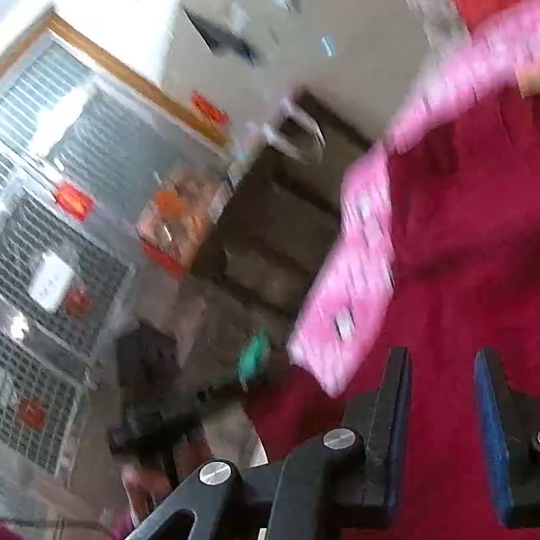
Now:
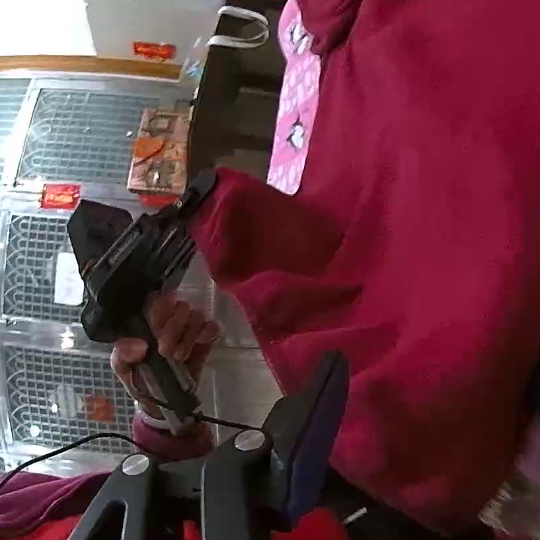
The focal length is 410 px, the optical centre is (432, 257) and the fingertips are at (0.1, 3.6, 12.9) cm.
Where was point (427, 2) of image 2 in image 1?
[537, 320]
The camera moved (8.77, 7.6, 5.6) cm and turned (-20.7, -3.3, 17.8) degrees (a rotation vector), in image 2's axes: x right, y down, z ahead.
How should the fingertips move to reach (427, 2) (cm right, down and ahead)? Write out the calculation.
Match in image 1: (537, 320)
Lens distortion: too large to triangulate
Depth by eye: about 19.5 cm
Right of the camera: about -0.3 cm
Down from the camera: about -14.2 cm
Offset = (right, down, depth) - fingertips = (-0.3, -14.2, 19.5) - (0.1, 3.6, 12.9) = (-0.4, -17.8, 6.6) cm
Would the fingertips close on that exact spot? no
